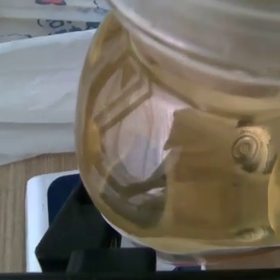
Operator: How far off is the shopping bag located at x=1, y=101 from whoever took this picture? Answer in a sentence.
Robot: The shopping bag located at x=1, y=101 appears at a camera distance of 0.191 m.
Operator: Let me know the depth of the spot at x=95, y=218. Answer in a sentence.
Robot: From the lens, the spot at x=95, y=218 is about 0.083 m away.
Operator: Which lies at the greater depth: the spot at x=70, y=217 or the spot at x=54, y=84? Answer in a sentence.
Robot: From the camera's viewpoint, the farther of the spot at x=70, y=217 and the spot at x=54, y=84 is the spot at x=54, y=84.
